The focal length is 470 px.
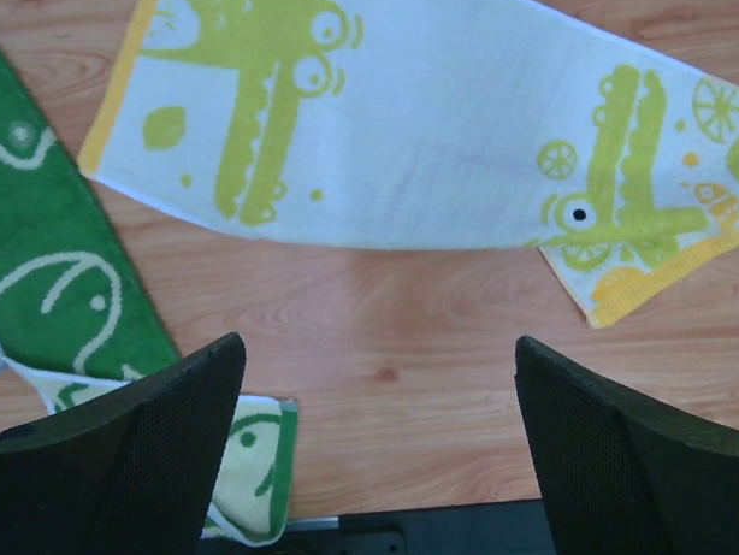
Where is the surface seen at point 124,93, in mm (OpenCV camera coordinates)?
(-183, -138, 355)

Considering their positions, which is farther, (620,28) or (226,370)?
(620,28)

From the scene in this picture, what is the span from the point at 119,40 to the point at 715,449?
0.423 m

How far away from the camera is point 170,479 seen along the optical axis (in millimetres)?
98

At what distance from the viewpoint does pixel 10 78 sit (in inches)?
13.86

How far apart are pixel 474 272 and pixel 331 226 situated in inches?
4.53

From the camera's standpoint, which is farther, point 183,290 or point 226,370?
point 183,290

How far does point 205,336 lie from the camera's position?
372 millimetres

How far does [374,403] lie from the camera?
37.3cm

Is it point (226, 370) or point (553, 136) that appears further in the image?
point (553, 136)

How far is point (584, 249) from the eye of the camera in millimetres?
356

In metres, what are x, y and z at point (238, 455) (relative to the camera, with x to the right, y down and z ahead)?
(-0.103, 0.140, 0.369)

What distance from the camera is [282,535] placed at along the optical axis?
382 millimetres

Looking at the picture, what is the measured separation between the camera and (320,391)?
374mm

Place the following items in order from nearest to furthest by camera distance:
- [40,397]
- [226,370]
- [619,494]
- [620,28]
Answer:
[619,494], [226,370], [620,28], [40,397]

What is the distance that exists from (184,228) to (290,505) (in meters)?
0.238

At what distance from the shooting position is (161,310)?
1.218 feet

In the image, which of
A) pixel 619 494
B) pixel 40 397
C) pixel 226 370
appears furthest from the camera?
pixel 40 397

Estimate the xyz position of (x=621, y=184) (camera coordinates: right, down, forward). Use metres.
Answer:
(0.188, -0.069, 0.344)

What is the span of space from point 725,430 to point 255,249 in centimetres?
32.7

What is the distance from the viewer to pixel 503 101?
0.345m

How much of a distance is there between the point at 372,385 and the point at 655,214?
0.244m

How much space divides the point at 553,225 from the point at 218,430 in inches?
11.22
